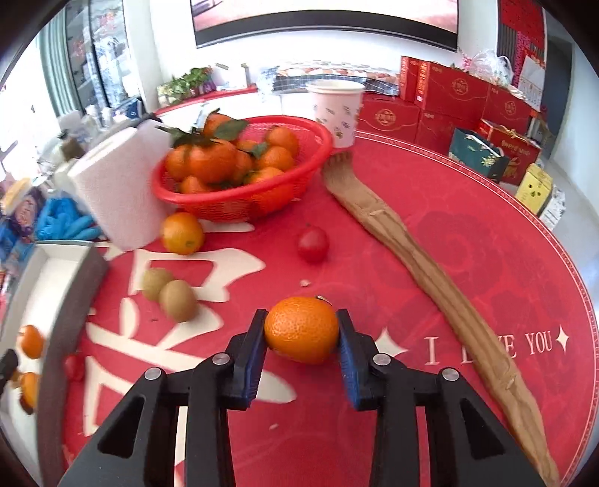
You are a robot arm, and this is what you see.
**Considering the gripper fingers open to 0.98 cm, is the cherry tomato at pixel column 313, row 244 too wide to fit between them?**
yes

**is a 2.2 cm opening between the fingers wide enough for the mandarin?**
no

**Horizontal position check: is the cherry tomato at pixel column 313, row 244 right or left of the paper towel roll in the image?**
right

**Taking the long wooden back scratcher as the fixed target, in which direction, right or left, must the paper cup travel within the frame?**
right

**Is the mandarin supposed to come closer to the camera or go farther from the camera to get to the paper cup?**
farther

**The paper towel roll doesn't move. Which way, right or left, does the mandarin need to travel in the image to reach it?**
left

